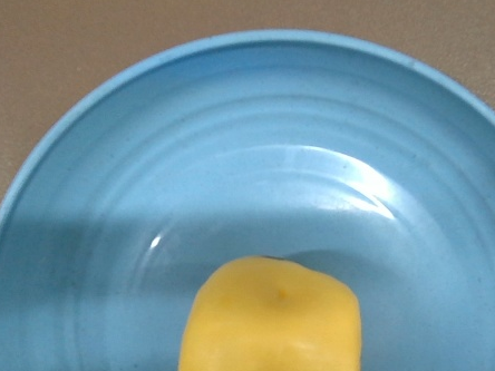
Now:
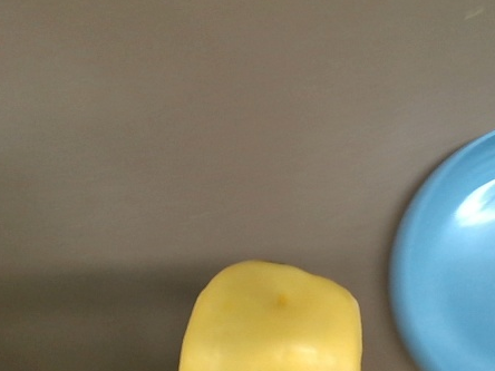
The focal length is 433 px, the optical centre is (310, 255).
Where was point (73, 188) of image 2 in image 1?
out of view
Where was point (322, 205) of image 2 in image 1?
out of view
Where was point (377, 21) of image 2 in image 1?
out of view
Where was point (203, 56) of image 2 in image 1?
out of view
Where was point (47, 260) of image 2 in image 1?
out of view
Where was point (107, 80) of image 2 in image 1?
out of view
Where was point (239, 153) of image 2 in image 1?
out of view
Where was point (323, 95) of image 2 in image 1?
out of view
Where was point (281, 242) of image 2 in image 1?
out of view
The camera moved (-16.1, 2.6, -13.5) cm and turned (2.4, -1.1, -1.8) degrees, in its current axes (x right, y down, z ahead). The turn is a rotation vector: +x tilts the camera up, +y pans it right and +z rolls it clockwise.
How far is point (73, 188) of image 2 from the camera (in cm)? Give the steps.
Match in image 1: out of view, so can't triangulate
Estimated depth: about 30.8 cm
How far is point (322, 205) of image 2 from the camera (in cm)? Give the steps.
Match in image 1: out of view, so can't triangulate
Estimated depth: about 29.8 cm
